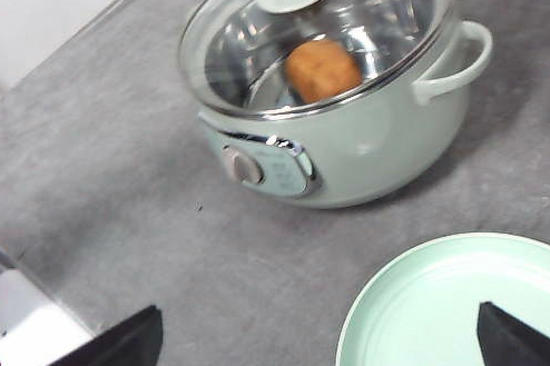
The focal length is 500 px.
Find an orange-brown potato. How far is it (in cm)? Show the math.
Location: (322, 70)
Endpoints: (290, 84), (349, 55)
Size in pixels = sqrt((349 - 290)**2 + (84 - 55)**2) = 66 px
True size ~ 6.3 cm
Depth = focal length * true size / size in pixels = 500 * 6.3 / 66 = 47.7 cm
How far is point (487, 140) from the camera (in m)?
0.47
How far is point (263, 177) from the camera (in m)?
0.41
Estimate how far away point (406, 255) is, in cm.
39.2
